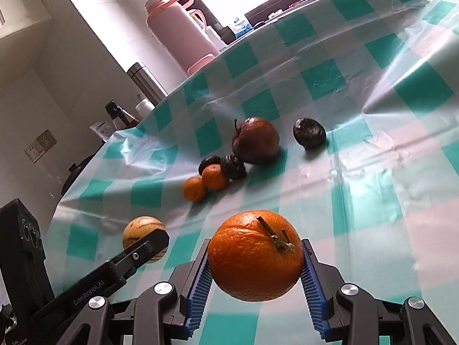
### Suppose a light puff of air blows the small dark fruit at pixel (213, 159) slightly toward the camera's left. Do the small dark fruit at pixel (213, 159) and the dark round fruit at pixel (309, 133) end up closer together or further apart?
further apart

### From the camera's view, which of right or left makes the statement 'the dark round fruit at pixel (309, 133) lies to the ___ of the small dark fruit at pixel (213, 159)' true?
right

